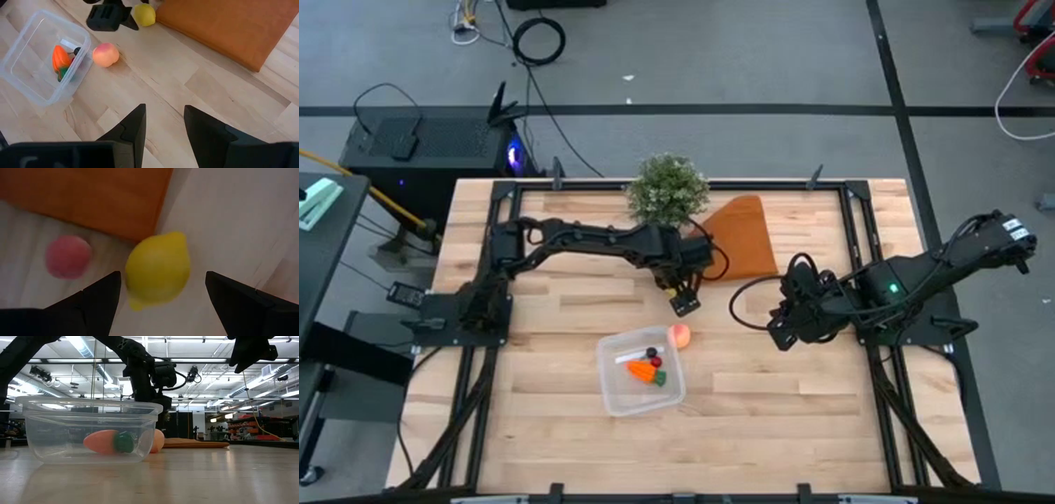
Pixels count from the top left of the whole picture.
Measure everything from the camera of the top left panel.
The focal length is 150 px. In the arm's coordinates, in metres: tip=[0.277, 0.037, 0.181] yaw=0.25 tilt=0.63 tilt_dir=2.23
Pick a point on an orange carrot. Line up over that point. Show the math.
Orange carrot: pixel (59, 59)
Where the gripper would land: (182, 115)
Offset right in the image ≈ -0.248 m
Offset up in the image ≈ 0.118 m
Image right, in the arm's axes = (cos(yaw), sin(yaw)) = (cos(0.25), sin(0.25)) = (0.969, 0.247)
Image up, in the arm's axes = (-sin(yaw), cos(yaw)) = (-0.247, 0.969)
Move = offset right × image right + offset up × image up = -0.248 × (0.969, 0.247) + 0.118 × (-0.247, 0.969) = (-0.269, 0.053) m
New position = tip + move = (0.277, 0.037) + (-0.269, 0.053) = (0.008, 0.090) m
Distance to move = √((-0.269)² + 0.053²) = 0.274 m
Lined up before the move (within 0.02 m)? 0.274 ≥ 0.02, so no
